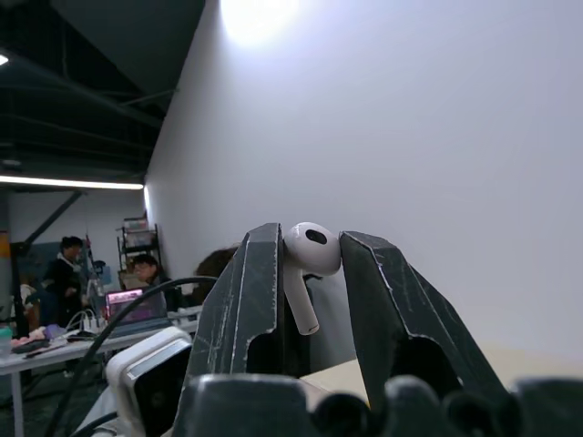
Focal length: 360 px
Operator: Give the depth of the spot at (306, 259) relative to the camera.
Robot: It's 3.9 in away.
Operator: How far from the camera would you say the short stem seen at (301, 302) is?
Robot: Looks like 4.5 in.
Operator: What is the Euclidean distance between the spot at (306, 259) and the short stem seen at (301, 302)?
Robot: 0.9 in
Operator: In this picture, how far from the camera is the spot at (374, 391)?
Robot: 2.8 in from the camera.
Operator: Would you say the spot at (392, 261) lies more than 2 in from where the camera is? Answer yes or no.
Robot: yes
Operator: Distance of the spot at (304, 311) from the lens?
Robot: It's 4.6 in away.
